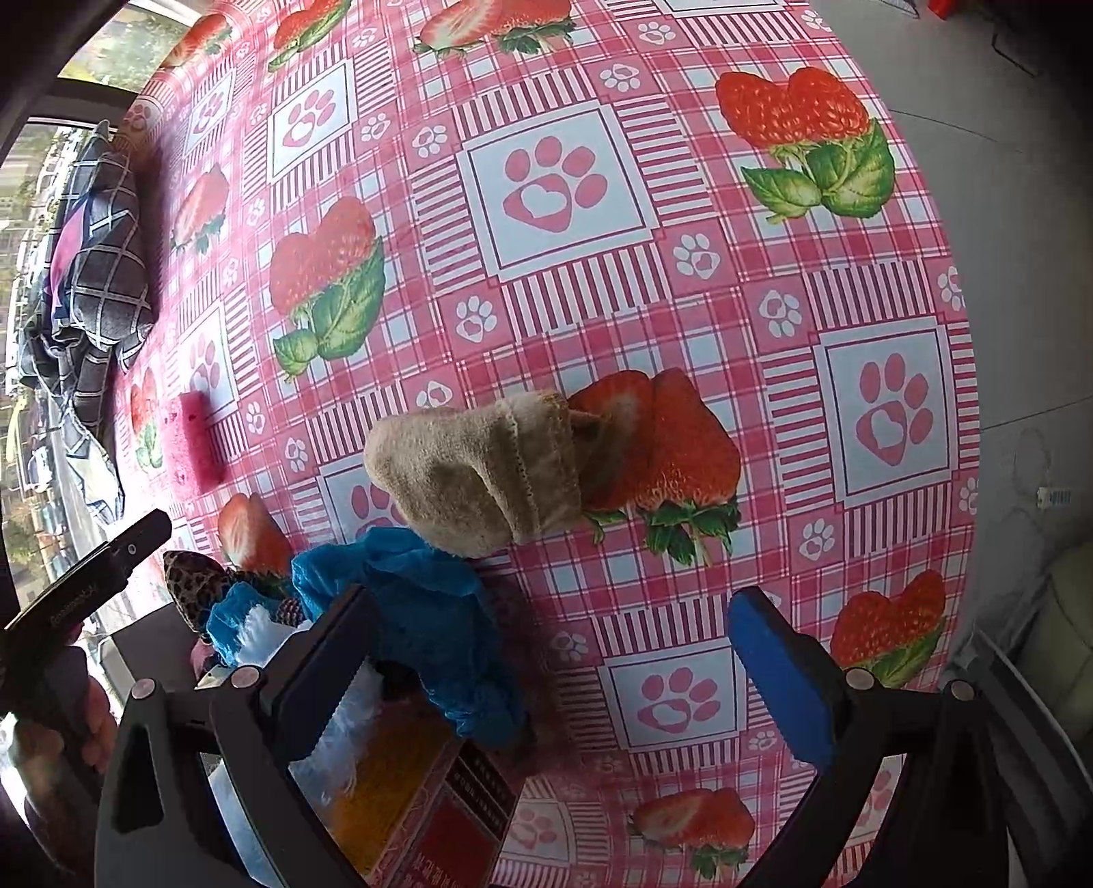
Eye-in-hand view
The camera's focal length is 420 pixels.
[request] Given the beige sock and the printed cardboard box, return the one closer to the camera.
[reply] The beige sock
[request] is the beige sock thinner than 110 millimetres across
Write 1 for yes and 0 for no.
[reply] 1
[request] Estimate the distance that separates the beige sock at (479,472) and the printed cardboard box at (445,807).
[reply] 164 millimetres
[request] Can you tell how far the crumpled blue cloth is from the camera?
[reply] 160 millimetres
